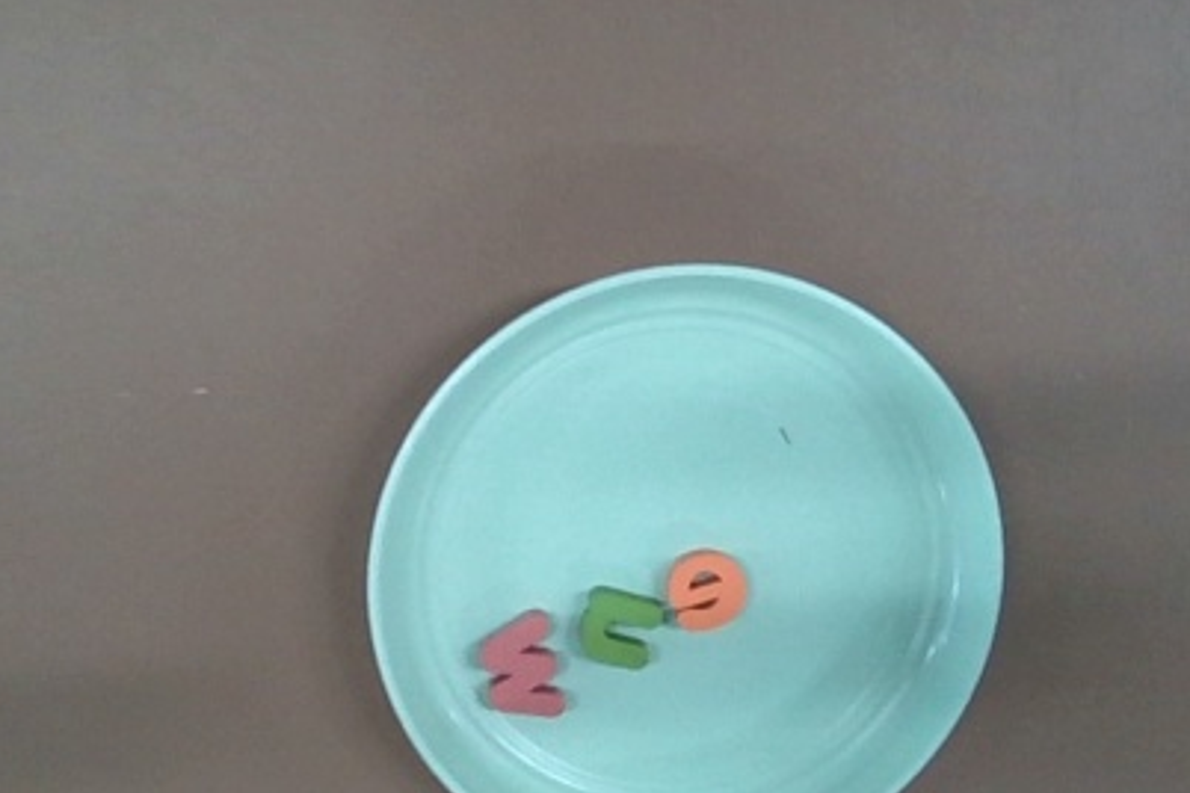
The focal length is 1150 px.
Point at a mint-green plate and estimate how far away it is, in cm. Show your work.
Pixel: (670, 409)
Opposite edges: (368, 574), (999, 574)
Span in pixels = 999 − 368 = 631 px
Physical span ≈ 19.7 cm
Distance from the camera = focal length × physical span ÷ span in pixels = 1150 × 19.7 ÷ 631 = 35.9 cm
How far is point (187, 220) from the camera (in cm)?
34.6
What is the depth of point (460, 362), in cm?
36.0
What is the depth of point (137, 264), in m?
0.347
